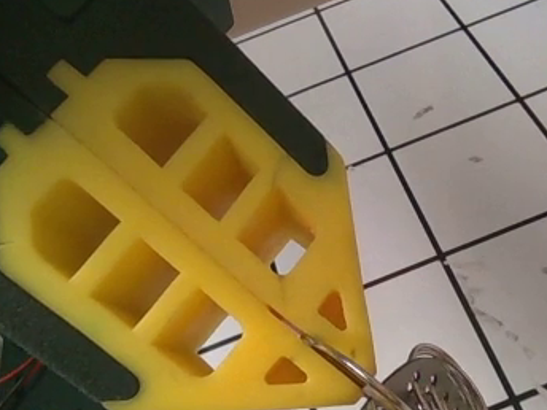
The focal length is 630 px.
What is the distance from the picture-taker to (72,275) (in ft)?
0.31

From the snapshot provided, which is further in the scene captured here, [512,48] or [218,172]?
[512,48]

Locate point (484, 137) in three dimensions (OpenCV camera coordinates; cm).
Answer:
(14.4, -4.6, 41.8)

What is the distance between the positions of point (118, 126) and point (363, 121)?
1.263ft

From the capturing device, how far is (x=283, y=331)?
3.80 inches

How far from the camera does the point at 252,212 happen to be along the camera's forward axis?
0.10 m

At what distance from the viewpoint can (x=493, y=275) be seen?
34.8 centimetres

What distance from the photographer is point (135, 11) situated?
3.79 inches

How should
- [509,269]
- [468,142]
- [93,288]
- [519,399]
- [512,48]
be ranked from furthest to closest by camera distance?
1. [512,48]
2. [468,142]
3. [509,269]
4. [519,399]
5. [93,288]

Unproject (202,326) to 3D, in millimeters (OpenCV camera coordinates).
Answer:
(-11, 20, 104)

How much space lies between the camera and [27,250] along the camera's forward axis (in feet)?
0.30

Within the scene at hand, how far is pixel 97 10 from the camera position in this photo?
0.10 meters

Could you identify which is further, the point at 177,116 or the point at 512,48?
the point at 512,48

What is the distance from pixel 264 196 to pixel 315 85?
0.43m

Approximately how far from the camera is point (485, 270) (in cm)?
35.2

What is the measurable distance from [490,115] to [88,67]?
38.2 centimetres

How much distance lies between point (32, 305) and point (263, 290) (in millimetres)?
32

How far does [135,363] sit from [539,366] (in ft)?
0.89

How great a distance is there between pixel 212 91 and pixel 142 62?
0.01 meters

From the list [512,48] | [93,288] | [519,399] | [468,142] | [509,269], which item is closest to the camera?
[93,288]

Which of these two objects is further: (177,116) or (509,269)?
(509,269)

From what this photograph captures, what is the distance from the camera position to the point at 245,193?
0.10 metres

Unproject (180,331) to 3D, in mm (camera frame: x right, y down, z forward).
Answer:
(-14, 20, 99)
